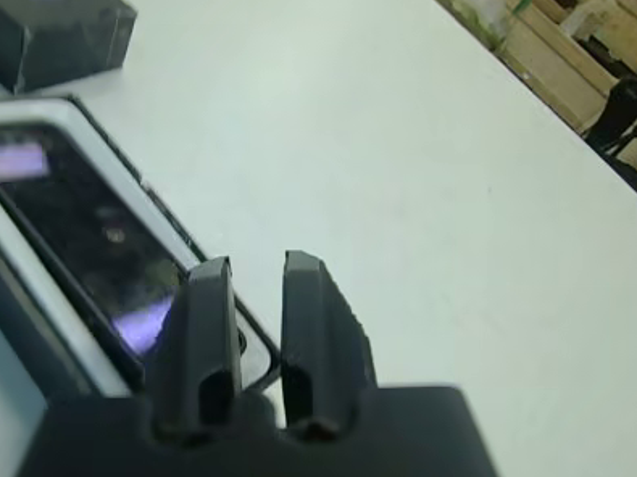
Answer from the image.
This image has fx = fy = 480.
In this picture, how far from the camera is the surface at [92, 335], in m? 0.097 metres.
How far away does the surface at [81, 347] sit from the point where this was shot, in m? 0.093 metres from the camera.
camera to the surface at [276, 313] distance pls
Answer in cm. About 15.9 centimetres from the camera.
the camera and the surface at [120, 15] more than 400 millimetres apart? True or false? False.
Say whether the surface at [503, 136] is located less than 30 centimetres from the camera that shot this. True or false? False.
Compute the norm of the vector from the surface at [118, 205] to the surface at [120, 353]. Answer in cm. Approximately 4.4 centimetres.
